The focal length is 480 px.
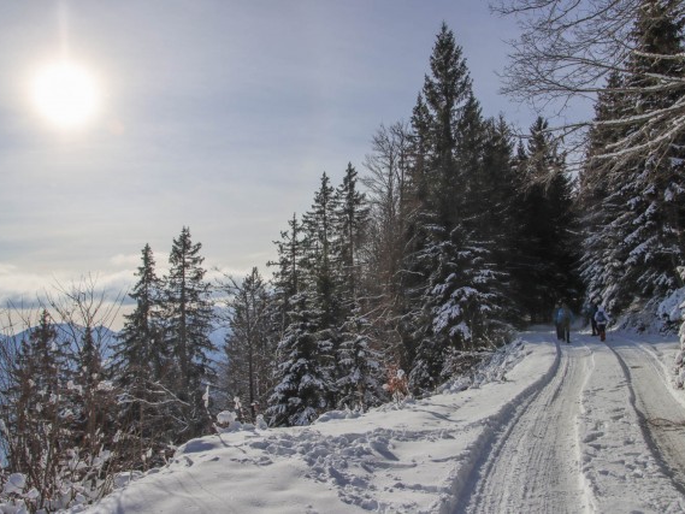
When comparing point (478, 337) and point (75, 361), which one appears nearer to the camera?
point (75, 361)

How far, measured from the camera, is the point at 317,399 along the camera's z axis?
1953 cm

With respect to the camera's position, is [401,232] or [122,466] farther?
[401,232]

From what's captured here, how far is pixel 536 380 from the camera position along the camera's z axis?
10700 mm

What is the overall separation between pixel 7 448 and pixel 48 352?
38.2 inches

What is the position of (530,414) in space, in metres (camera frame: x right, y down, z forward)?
(3.07, 2.58, 7.81)

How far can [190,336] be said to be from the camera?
32.9m

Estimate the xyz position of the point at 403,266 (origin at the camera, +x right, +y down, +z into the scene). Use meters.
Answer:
(3.12, 0.49, 24.39)

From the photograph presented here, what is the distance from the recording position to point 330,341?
21.4 meters

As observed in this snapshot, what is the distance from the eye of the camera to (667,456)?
5.54 meters

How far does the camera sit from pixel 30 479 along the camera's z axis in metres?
4.25

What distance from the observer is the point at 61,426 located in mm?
4682

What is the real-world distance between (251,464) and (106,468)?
5.35 feet

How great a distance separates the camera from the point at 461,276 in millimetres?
20993

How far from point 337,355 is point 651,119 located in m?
18.2

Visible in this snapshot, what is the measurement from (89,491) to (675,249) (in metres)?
20.8

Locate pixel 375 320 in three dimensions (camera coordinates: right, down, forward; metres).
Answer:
(1.40, 2.74, 20.69)

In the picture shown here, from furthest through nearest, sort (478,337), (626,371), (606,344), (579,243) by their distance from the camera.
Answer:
(579,243) → (478,337) → (606,344) → (626,371)

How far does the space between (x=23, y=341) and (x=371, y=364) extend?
53.0ft

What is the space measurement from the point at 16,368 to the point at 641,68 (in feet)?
23.7

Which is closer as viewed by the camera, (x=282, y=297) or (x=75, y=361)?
(x=75, y=361)

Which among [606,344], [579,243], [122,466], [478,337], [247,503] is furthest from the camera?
[579,243]

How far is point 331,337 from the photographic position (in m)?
21.9
